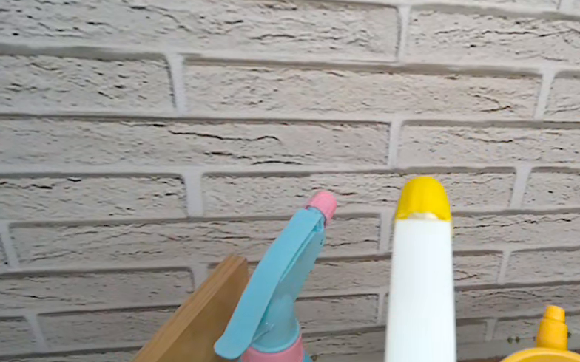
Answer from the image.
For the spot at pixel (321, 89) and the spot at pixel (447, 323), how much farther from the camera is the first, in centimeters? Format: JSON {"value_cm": 32}
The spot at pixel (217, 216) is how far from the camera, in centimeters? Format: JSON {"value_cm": 48}
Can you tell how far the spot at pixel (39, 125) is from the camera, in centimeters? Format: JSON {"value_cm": 44}
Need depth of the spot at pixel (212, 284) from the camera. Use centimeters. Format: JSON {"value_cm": 31}
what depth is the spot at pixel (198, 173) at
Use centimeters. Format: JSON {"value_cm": 46}
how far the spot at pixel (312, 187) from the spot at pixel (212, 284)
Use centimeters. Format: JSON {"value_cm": 17}
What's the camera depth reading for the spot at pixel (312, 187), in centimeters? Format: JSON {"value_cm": 46}
